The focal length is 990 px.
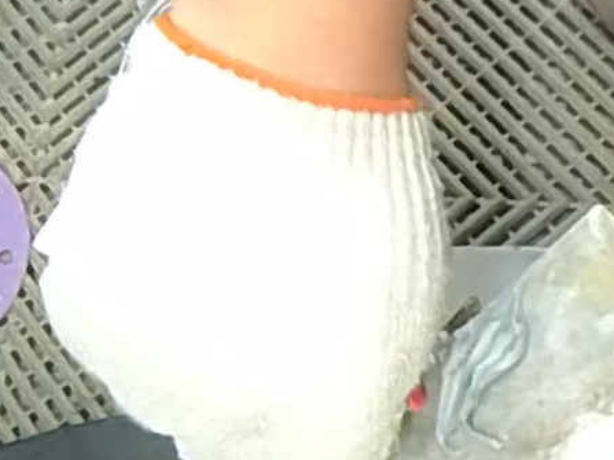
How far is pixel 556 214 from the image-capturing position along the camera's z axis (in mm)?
591

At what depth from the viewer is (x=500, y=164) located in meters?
0.608

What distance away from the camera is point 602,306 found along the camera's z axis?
274 millimetres

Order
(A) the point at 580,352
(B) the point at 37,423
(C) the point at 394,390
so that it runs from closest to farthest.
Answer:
1. (C) the point at 394,390
2. (A) the point at 580,352
3. (B) the point at 37,423

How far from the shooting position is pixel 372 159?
0.243 m

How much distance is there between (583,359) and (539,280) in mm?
25

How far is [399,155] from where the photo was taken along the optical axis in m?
0.247

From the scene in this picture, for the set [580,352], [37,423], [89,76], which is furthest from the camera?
[89,76]

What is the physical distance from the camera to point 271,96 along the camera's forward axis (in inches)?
9.30

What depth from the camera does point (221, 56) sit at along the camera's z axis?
0.782 feet

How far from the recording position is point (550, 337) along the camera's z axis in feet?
0.910

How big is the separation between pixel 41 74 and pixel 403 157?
1.528 ft

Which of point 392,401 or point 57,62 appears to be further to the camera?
point 57,62

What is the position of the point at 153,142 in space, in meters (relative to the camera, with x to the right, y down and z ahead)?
(-0.037, -0.021, 0.242)

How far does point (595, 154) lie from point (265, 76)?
409mm

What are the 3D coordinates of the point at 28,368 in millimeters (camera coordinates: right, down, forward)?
(-170, 84, 603)

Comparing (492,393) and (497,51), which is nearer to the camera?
(492,393)

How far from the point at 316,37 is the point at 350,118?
0.021 meters

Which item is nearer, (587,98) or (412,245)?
(412,245)

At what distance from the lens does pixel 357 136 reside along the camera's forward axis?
0.242 metres

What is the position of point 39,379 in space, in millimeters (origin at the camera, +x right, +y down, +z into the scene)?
(-162, 91, 601)

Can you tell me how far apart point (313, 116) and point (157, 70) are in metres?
0.041
